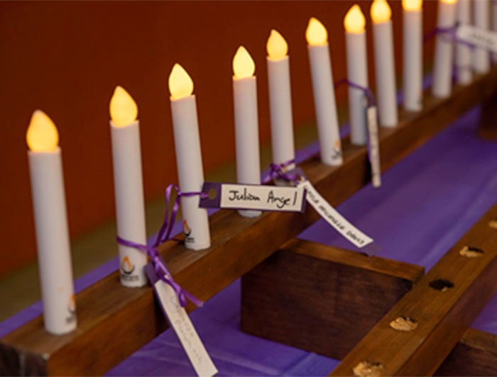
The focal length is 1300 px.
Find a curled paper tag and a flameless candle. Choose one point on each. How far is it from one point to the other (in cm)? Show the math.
Curled paper tag: at (253, 197), depth ~ 112.7 cm
Flameless candle: at (52, 224), depth ~ 93.8 cm
Gap across the image ~ 14.7 cm
Depth gap = 112.7 - 93.8 = 18.9 cm
Total distance = sqrt(gap across the image**2 + depth gap**2) = sqrt(14.7**2 + 18.9**2) = 23.9 cm
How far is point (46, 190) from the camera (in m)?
0.930
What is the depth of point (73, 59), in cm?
156.1
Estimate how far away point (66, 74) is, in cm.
155.6
